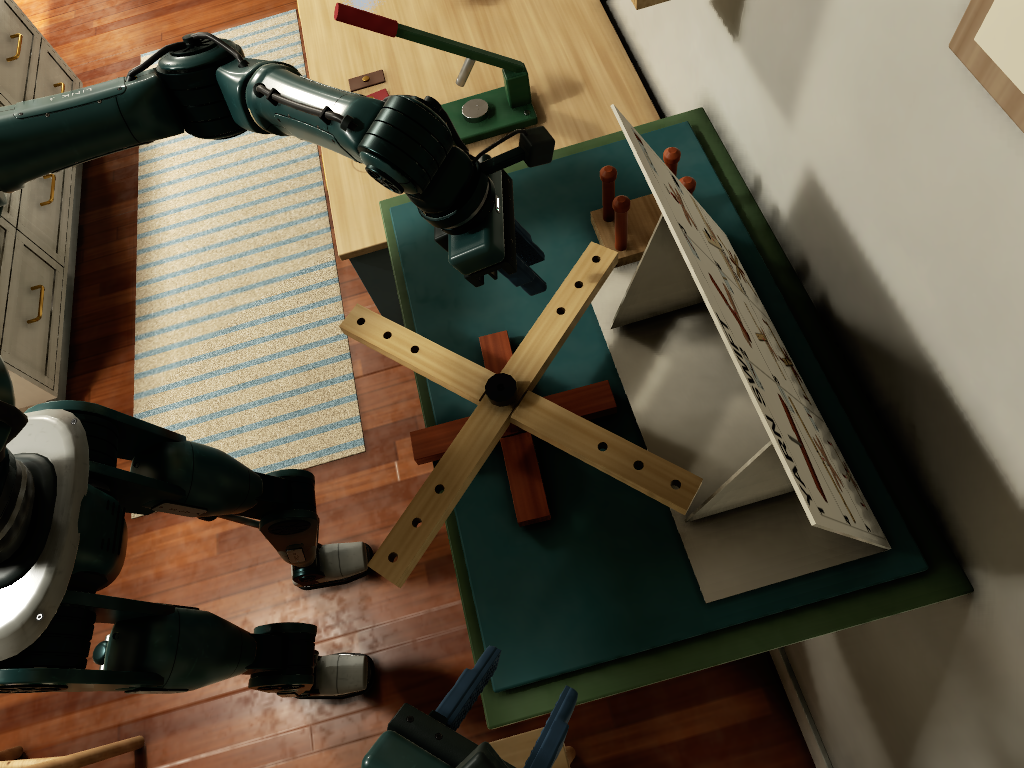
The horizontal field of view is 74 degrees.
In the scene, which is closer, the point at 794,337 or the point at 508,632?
the point at 508,632

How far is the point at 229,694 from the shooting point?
1585 millimetres

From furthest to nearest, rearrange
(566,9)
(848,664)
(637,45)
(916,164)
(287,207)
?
(287,207)
(566,9)
(637,45)
(848,664)
(916,164)

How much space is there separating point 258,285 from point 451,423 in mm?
1557

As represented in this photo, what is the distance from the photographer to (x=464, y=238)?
1.983 ft

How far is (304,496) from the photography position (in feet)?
4.046

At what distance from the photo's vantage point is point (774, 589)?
676 millimetres

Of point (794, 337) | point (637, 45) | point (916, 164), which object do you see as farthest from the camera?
point (637, 45)

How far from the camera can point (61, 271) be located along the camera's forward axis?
6.964ft

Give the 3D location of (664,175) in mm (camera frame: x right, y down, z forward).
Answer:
(154, -210, 679)

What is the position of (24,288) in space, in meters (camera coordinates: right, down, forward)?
(-1.405, -0.275, 1.941)

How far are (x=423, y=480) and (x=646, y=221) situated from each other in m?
1.075

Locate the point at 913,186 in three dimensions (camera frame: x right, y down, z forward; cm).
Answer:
(34.7, -17.1, 58.3)

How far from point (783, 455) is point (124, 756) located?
1.736m

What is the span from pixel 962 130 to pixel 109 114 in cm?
74.9

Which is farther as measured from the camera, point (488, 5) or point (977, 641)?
point (488, 5)

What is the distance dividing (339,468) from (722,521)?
1295 mm

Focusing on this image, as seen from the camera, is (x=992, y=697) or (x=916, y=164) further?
(x=992, y=697)

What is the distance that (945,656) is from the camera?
756 mm

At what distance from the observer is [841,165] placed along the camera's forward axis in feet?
2.237

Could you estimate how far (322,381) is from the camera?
75.89 inches

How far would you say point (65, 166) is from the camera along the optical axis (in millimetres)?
671

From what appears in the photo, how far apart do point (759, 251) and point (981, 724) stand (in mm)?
585
